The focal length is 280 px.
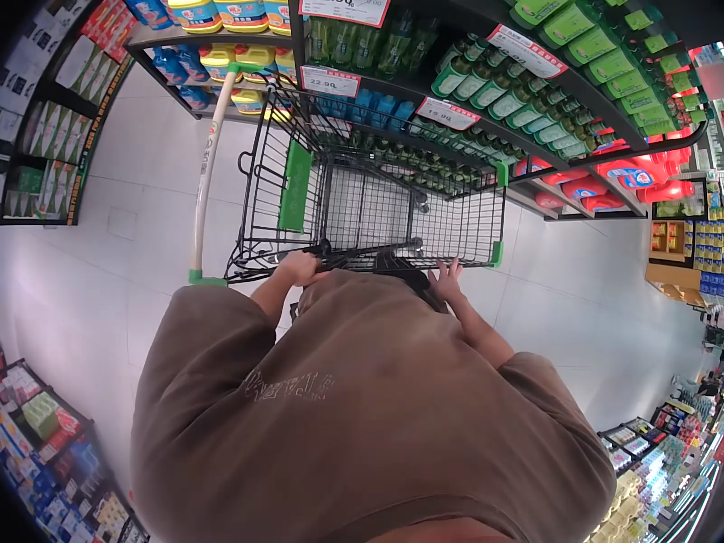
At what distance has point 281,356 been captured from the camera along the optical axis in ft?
0.881

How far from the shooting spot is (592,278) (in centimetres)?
153.9

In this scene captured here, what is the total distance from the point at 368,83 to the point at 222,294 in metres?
0.571

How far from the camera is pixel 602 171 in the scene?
25.92 inches

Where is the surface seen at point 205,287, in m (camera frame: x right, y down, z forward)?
(-0.208, 0.021, 0.329)

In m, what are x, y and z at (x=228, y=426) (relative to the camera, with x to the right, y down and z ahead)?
(-0.098, 0.111, 0.161)

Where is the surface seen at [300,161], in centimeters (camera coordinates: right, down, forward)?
(-18.4, -32.4, 76.8)

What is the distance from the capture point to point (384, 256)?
1539 mm

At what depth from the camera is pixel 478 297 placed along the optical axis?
5.388 feet

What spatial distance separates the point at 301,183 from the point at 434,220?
2.802 ft

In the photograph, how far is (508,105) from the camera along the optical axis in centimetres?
48.4

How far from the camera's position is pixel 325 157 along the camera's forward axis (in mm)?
1009

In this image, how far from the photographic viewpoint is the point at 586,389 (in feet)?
5.900

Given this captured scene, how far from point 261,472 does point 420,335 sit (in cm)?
27.0

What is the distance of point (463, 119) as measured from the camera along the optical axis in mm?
572
